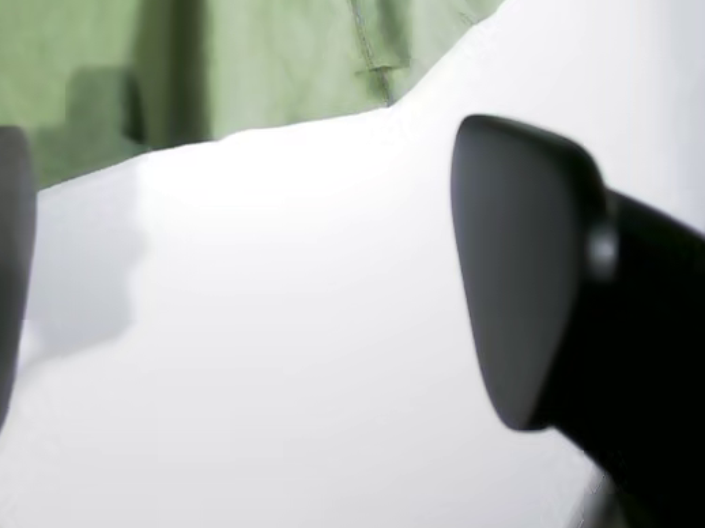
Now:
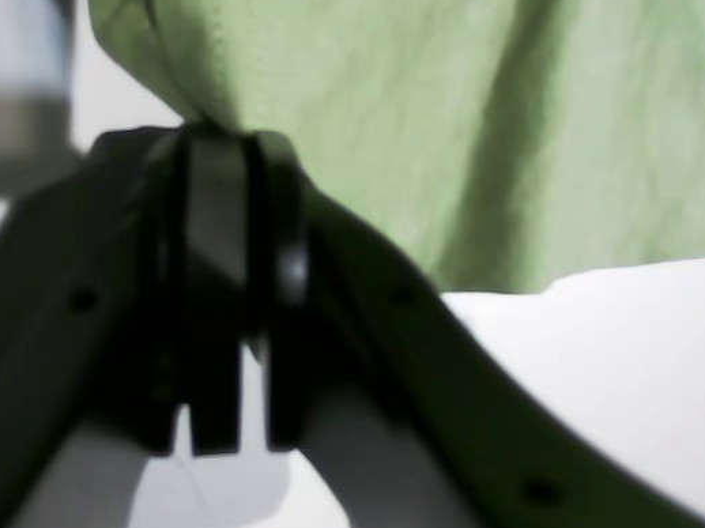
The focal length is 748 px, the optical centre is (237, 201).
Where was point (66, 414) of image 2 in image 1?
on the gripper
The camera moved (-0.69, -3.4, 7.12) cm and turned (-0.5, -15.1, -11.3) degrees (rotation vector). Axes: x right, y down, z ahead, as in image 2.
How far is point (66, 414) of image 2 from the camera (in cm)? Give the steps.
Same point in image 1: it moves with the camera, so can't triangulate
Estimated depth ≈ 6.5 cm
